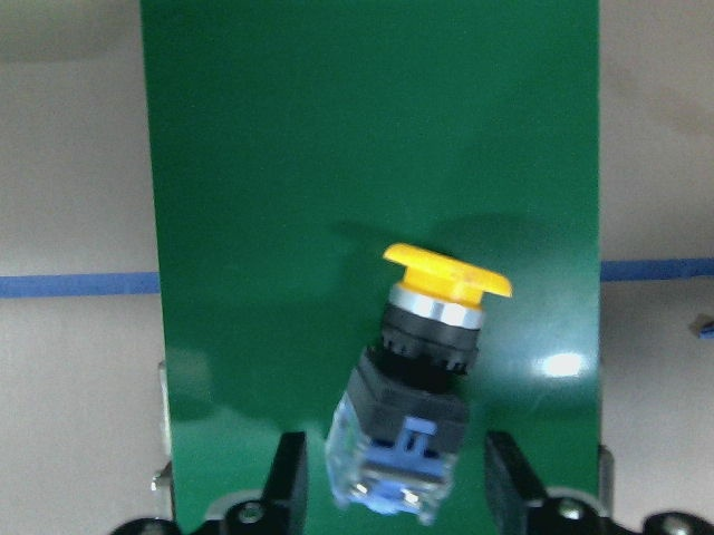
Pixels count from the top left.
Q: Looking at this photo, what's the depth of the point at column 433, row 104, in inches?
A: 6.7 in
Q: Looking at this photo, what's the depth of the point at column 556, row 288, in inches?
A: 6.9 in
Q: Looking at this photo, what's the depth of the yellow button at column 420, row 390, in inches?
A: 6.0 in
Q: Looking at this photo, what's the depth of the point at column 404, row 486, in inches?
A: 5.9 in
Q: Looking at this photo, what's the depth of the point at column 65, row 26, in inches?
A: 9.1 in
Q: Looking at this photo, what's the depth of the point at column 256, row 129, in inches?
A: 6.6 in
